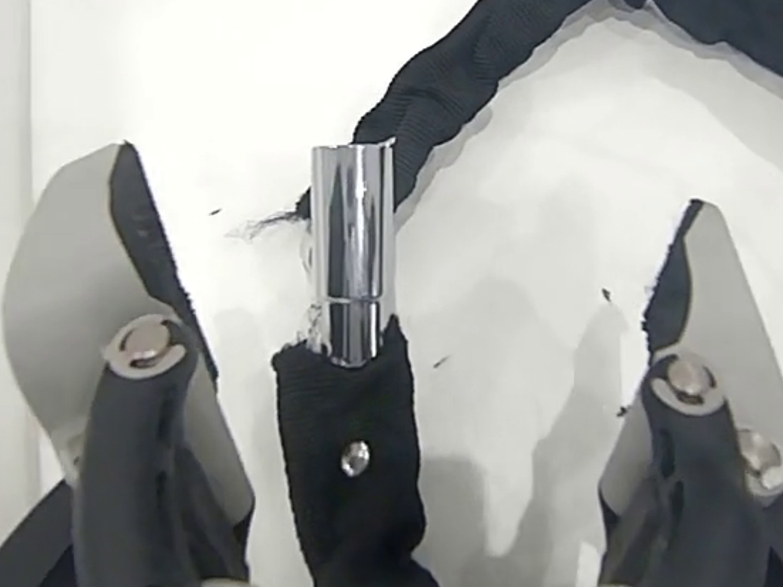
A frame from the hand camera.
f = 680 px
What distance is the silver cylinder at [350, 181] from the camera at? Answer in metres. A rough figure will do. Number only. 0.15
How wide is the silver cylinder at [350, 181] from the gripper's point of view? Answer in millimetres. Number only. 18
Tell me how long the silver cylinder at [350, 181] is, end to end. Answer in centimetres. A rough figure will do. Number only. 5
